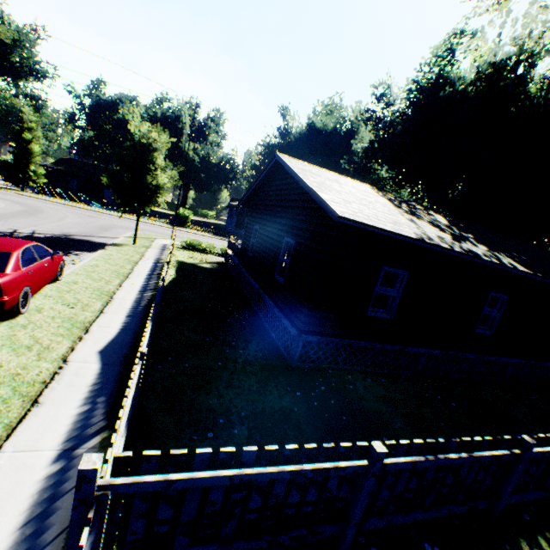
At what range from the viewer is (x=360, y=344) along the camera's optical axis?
8.63m

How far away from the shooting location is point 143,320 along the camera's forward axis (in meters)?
8.46

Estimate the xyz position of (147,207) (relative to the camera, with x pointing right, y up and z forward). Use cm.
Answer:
(-842, 445, 1814)

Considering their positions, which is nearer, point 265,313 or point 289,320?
point 289,320

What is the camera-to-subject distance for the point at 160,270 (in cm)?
1439

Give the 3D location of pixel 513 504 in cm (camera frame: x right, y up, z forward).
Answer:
(441, -425, 509)

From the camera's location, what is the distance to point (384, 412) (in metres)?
7.15

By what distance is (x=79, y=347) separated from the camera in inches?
250

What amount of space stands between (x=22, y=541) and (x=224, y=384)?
3.94 meters

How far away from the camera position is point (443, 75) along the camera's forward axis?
25.5 meters

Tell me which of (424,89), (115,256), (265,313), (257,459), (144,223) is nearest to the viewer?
(257,459)

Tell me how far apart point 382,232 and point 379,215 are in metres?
1.32

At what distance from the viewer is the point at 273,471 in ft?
9.89

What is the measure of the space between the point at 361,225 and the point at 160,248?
56.0 ft

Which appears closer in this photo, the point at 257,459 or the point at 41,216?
the point at 257,459

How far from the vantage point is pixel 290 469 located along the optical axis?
3.08 m

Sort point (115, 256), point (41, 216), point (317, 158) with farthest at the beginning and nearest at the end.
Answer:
point (317, 158) → point (41, 216) → point (115, 256)

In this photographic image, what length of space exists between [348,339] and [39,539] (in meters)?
7.45

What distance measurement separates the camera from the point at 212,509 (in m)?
2.96

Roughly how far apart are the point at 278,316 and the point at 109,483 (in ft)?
23.2

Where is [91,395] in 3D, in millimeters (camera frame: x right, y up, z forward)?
(-3372, -2219, 5055)

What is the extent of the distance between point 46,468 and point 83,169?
53.0 meters
